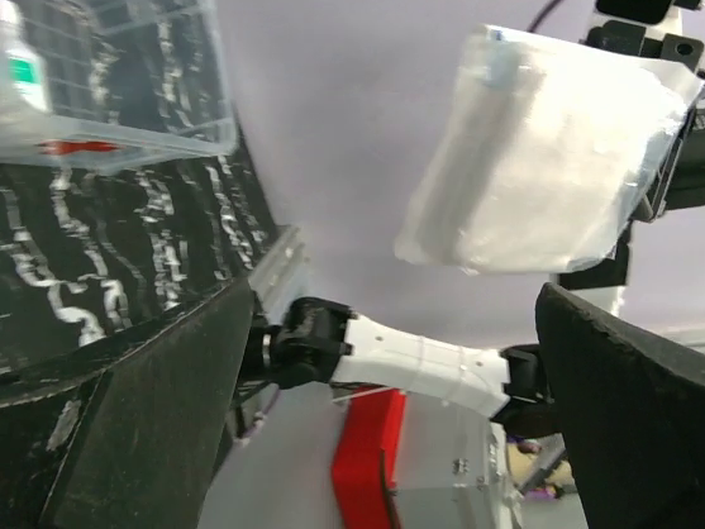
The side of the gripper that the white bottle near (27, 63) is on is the left.
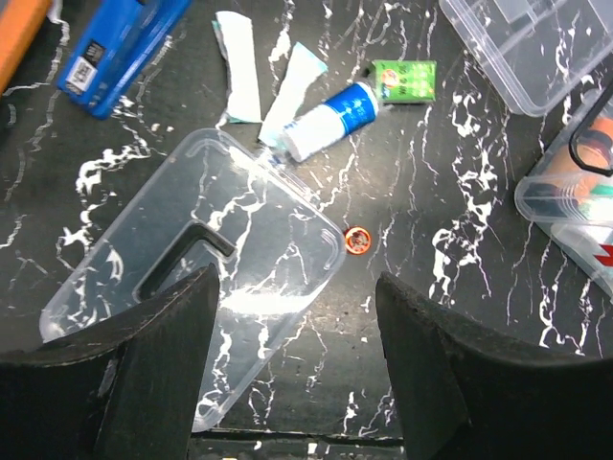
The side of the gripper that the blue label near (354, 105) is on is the right.
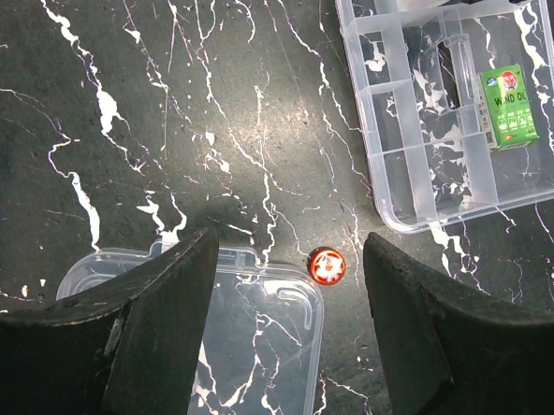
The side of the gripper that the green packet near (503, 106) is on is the right.
